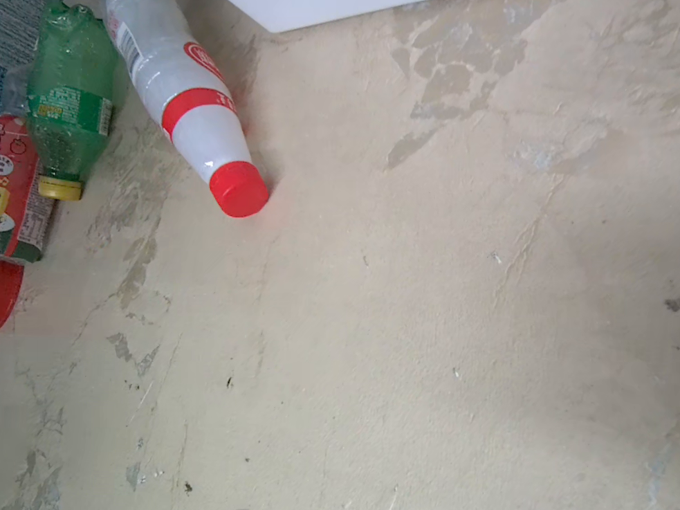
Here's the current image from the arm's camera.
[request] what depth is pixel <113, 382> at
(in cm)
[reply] approximately 40.6 cm
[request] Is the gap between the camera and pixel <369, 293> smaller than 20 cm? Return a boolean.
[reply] false
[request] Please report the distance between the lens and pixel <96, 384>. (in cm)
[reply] approximately 42.3 cm
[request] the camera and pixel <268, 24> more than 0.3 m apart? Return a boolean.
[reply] true
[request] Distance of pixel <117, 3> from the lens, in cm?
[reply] approximately 39.4 cm
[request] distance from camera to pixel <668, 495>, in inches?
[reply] approximately 5.3 in
